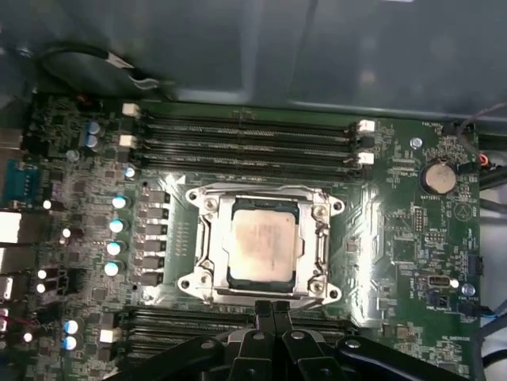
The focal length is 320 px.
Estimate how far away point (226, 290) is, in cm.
19.3
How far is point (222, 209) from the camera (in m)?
0.197
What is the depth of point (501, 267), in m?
0.216
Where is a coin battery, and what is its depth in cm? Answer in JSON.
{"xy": [438, 175], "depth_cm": 20.3}
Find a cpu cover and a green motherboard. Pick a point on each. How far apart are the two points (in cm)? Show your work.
Cpu cover: at (317, 237), depth ~ 19.7 cm
Green motherboard: at (396, 230), depth ~ 20.4 cm
Offset across the image ~ 5.4 cm
Depth offset = 20.4 - 19.7 = 0.7 cm
Distance = sqrt(offset across the image**2 + depth offset**2) = sqrt(5.4**2 + 0.7**2) = 5.4 cm
